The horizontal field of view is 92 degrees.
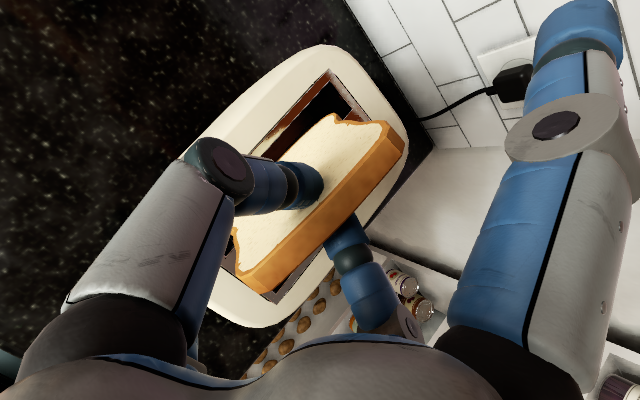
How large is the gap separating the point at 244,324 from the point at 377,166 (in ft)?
0.649

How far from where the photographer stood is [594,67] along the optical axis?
7.4 cm

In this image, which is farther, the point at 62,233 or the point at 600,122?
the point at 62,233

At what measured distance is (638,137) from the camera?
0.338 m

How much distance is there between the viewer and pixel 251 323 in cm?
26.3

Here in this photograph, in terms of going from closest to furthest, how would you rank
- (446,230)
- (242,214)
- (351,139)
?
(242,214) < (351,139) < (446,230)

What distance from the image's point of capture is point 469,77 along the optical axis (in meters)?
0.428

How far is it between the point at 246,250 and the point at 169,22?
35.7 centimetres

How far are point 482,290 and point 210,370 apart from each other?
48.8 centimetres

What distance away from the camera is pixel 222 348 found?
0.448 metres

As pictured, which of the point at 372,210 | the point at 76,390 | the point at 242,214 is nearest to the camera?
the point at 76,390

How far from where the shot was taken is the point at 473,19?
364 millimetres

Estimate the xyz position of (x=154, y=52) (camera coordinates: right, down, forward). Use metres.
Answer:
(-0.198, -0.177, 0.373)

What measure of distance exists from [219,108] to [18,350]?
0.359 meters

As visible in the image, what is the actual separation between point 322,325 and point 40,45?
1415 millimetres

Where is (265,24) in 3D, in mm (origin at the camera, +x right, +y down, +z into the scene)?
(-75, -240, 426)

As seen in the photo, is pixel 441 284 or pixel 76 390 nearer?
pixel 76 390

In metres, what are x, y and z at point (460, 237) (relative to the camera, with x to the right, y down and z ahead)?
(0.367, 0.098, 0.815)

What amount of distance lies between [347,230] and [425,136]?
483 mm

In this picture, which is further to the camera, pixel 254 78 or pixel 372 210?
pixel 254 78

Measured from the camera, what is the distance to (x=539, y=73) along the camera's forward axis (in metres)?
0.085

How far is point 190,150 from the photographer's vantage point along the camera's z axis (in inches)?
3.36

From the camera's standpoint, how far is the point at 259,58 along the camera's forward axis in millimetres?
427
